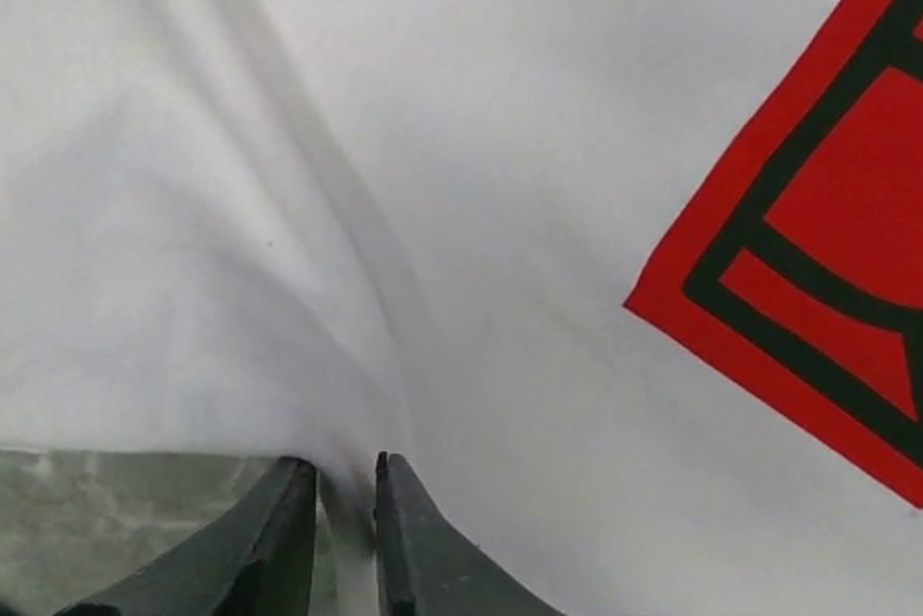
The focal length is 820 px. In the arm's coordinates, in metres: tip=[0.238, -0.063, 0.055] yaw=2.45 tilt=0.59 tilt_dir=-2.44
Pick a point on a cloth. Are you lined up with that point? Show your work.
Cloth: at (331, 167)
Going straight down, the gripper lands at: (332, 395)
Gap right in the picture ~ 0.001 m
Gap up in the picture ~ 0.051 m
Picture right, in the arm's axes = (cos(yaw), sin(yaw)) = (cos(2.45), sin(2.45)) = (-0.770, 0.638)
Picture up, in the arm's axes = (-sin(yaw), cos(yaw)) = (-0.638, -0.770)
Move = gap right * picture right + gap up * picture up = 0.001 * (-0.770, 0.638) + 0.051 * (-0.638, -0.770) = (-0.033, -0.039) m
Target = tip + move = (0.238, -0.063) + (-0.033, -0.039) = (0.205, -0.102) m
Length of the move = sqrt((-0.033)**2 + (-0.039)**2) = 0.051 m
Lined up (within 0.02 m)? 0.051 >= 0.02, so no
